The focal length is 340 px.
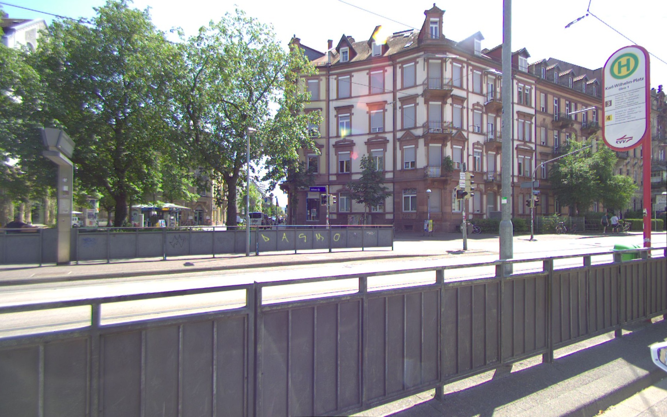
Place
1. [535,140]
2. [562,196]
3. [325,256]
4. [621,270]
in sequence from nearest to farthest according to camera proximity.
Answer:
[621,270] → [325,256] → [562,196] → [535,140]

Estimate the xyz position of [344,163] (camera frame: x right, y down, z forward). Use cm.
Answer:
(97, -510, 3839)

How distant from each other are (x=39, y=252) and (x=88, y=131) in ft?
28.6

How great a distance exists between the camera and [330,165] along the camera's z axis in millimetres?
34322

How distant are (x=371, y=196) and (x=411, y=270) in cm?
1963

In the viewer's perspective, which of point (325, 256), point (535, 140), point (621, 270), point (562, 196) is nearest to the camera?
point (621, 270)

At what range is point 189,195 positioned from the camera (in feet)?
171

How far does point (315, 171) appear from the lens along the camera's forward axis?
34634 millimetres

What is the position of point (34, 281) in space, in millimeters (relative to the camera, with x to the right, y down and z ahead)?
(-6414, 1439, 7276)

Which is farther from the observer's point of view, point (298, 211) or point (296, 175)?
point (298, 211)

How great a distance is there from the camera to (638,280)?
4.36 meters

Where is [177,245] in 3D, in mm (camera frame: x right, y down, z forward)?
(-4886, 1020, 10526)

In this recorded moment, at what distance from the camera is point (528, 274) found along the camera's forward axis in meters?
8.49

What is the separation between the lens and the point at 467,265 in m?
9.92

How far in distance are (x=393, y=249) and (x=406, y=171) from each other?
18.8 metres

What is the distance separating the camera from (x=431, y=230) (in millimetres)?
29012

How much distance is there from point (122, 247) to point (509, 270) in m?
10.8

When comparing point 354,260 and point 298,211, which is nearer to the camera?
point 354,260

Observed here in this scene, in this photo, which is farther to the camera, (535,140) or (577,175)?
(535,140)

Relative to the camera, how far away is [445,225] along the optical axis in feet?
98.7

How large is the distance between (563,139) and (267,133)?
32.5 m

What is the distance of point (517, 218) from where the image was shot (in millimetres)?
29810

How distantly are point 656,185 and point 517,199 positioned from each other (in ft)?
98.3
